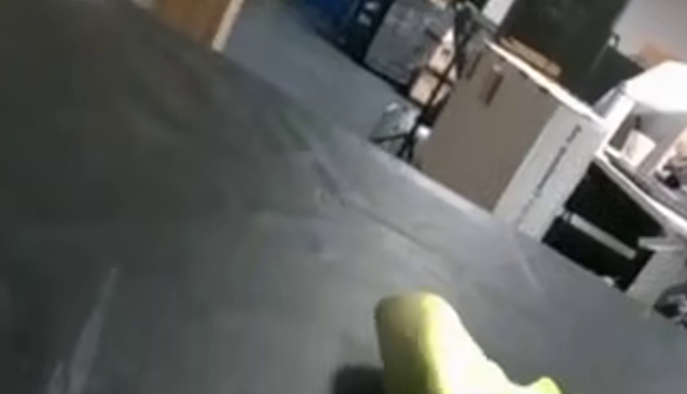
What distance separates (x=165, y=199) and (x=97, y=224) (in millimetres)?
53

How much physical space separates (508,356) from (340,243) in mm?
119

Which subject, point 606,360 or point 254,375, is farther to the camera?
point 606,360

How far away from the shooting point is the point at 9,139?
0.318 m

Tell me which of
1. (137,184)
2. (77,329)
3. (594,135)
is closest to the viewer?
(77,329)

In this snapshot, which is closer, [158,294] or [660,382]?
[158,294]

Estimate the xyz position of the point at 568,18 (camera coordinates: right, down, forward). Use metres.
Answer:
(0.741, -0.585, 2.298)

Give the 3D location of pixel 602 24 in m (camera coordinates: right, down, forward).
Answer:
(0.837, -0.555, 2.244)

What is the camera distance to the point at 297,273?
0.352 meters

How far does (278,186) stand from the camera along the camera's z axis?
17.05 inches

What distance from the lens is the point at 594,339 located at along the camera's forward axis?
0.505 meters

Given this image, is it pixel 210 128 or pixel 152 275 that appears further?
pixel 210 128

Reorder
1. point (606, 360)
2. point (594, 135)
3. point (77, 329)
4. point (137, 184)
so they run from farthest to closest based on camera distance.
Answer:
point (594, 135) > point (606, 360) > point (137, 184) > point (77, 329)

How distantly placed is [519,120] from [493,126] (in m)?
0.129

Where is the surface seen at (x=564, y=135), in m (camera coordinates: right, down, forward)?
(0.399, -0.111, 1.247)

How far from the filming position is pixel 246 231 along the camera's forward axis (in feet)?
1.192

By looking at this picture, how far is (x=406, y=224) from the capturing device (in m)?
0.493

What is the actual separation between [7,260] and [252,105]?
0.301 metres

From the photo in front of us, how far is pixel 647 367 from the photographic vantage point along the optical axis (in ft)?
1.691

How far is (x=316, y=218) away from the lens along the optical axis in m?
0.424

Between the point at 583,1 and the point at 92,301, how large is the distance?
7.553 ft

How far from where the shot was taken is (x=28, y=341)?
223 millimetres

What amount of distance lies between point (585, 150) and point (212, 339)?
1.111m
